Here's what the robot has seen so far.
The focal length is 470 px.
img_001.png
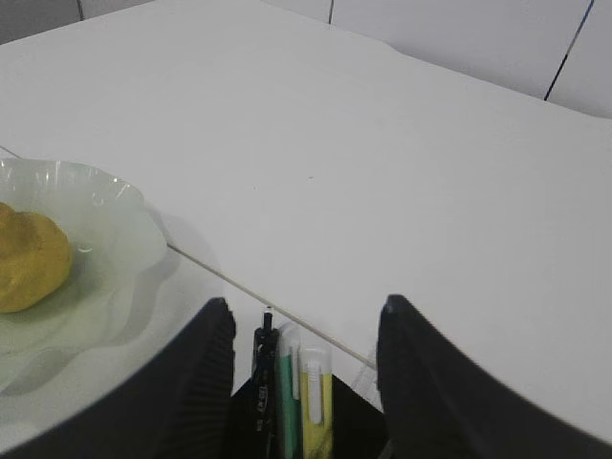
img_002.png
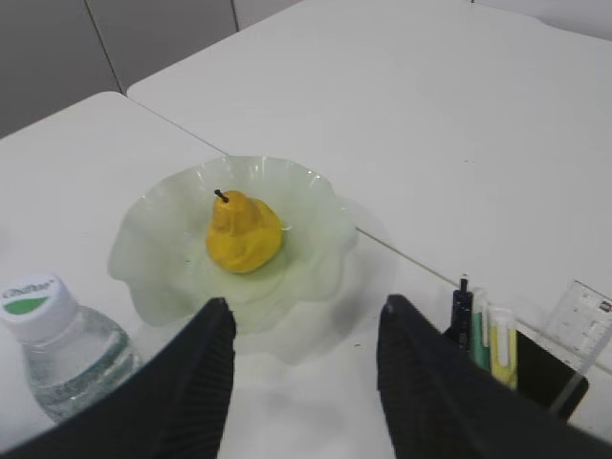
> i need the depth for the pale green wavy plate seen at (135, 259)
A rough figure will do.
Around 43 centimetres.
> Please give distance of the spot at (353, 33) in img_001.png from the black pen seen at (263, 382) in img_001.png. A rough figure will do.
Approximately 80 centimetres.
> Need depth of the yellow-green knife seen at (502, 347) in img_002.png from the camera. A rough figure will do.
It's roughly 28 centimetres from the lens.
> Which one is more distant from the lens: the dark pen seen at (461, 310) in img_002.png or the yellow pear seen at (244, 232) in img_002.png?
The yellow pear, by depth.
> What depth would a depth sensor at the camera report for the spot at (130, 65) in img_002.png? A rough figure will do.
It's 128 centimetres away.
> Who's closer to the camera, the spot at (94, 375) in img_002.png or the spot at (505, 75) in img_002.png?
The nearer one is the spot at (94, 375) in img_002.png.
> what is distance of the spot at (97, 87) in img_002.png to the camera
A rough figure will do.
Somewhere near 124 centimetres.
